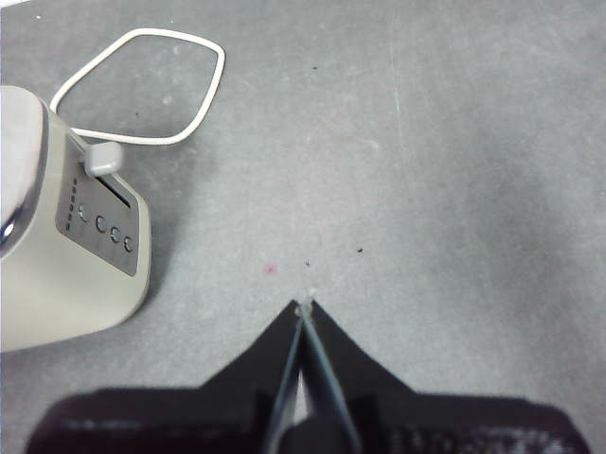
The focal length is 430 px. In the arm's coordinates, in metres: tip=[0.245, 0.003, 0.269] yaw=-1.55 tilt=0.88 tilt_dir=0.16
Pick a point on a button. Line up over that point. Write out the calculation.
Button: pixel (101, 224)
Going straight down, the gripper lands at: (357, 401)
Error right in the picture ≈ -0.189 m
Error up in the picture ≈ 0.119 m
Picture right, in the arm's axes = (cos(yaw), sin(yaw)) = (cos(-1.55), sin(-1.55)) = (0.021, -1.000)
Picture up, in the arm's axes = (-sin(yaw), cos(yaw)) = (1.000, 0.021)
Move = error right × picture right + error up × picture up = -0.189 × (0.021, -1.000) + 0.119 × (1.000, 0.021) = (0.115, 0.191) m
Goal = tip + move = (0.245, 0.003) + (0.115, 0.191) = (0.360, 0.194) m
Length of the move = √(0.115² + 0.191²) = 0.223 m
Lined up before moving (within 0.02 m)? 0.223 ≥ 0.02, so no
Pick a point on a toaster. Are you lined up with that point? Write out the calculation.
Toaster: pixel (77, 245)
Going straight down, the gripper lands at: (357, 401)
Error right in the picture ≈ -0.186 m
Error up in the picture ≈ 0.091 m
Picture right, in the arm's axes = (cos(yaw), sin(yaw)) = (cos(-1.55), sin(-1.55)) = (0.021, -1.000)
Picture up, in the arm's axes = (-sin(yaw), cos(yaw)) = (1.000, 0.021)
Move = error right × picture right + error up × picture up = -0.186 × (0.021, -1.000) + 0.091 × (1.000, 0.021) = (0.087, 0.188) m
Goal = tip + move = (0.245, 0.003) + (0.087, 0.188) = (0.332, 0.191) m
Length of the move = √(0.087² + 0.188²) = 0.207 m
Lined up (within 0.02 m)? 0.207 ≥ 0.02, so no
